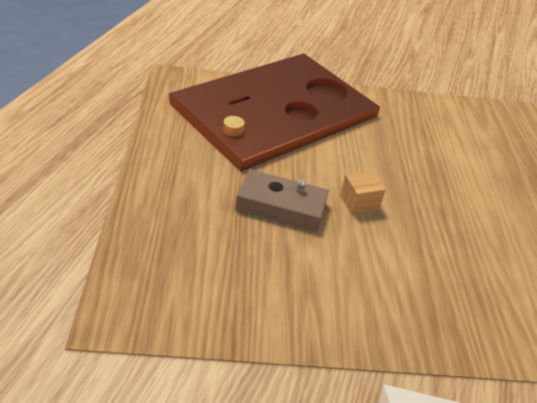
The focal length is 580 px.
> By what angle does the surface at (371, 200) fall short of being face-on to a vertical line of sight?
90°
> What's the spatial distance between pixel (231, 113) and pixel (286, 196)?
0.109 metres
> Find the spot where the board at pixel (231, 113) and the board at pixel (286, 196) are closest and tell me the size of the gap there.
0.013 metres
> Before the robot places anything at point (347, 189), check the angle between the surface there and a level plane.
90°
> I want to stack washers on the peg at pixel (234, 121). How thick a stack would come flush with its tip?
0.008 metres
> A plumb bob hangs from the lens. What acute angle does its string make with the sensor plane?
42°
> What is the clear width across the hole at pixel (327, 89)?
0.038 metres
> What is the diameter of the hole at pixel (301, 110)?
0.029 metres
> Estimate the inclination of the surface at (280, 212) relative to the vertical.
0°
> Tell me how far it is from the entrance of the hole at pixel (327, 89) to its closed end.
0.006 metres
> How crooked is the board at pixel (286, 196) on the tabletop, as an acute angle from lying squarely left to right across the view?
15°
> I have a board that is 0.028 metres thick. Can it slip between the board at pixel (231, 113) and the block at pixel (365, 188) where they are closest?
yes
